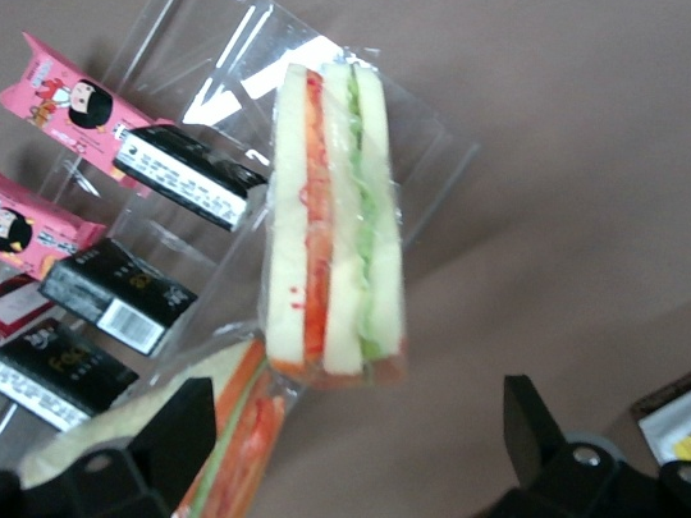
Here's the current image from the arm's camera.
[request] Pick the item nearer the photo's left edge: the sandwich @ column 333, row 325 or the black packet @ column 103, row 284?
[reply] The black packet
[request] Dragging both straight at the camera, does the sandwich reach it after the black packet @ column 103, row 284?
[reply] No
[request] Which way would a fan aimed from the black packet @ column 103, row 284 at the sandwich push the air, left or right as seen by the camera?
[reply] Right
